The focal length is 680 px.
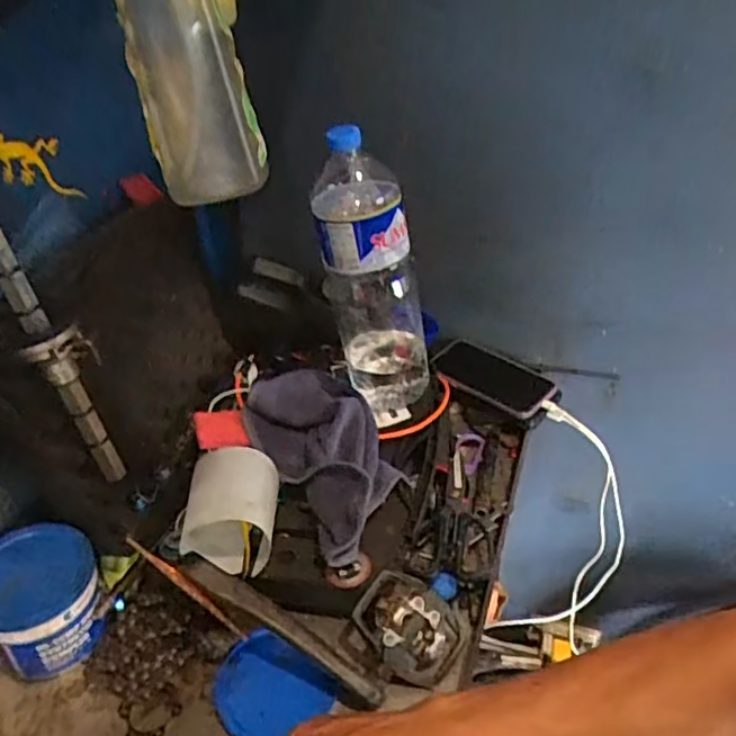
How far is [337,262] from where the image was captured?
0.678m

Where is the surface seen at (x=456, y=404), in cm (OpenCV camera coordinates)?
(11.0, 4.6, 84.9)

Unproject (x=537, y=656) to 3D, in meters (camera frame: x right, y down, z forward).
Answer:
(0.291, 0.496, 1.173)

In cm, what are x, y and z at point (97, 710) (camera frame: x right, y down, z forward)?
(-23.0, 29.2, 58.1)

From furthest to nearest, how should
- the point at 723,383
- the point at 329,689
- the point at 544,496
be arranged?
the point at 544,496 > the point at 723,383 > the point at 329,689

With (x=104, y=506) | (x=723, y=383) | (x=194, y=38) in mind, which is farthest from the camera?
(x=723, y=383)

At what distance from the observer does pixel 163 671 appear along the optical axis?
0.600 metres

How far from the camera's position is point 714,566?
3.252ft

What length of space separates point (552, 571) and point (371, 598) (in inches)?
24.42

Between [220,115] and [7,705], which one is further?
[7,705]

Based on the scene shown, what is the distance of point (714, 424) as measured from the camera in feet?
2.916

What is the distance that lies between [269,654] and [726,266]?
67.6cm

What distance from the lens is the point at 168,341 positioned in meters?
0.773

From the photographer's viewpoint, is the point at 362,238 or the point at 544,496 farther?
the point at 544,496

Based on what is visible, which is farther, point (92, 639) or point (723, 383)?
point (723, 383)

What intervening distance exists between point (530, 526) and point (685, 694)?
0.705 metres

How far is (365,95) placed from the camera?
573 millimetres

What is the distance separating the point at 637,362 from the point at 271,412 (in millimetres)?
470

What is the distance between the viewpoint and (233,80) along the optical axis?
1.175ft

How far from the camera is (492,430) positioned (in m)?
0.838

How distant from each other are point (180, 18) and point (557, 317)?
667mm

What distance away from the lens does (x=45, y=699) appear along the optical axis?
58.7cm

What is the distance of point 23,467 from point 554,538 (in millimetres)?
797
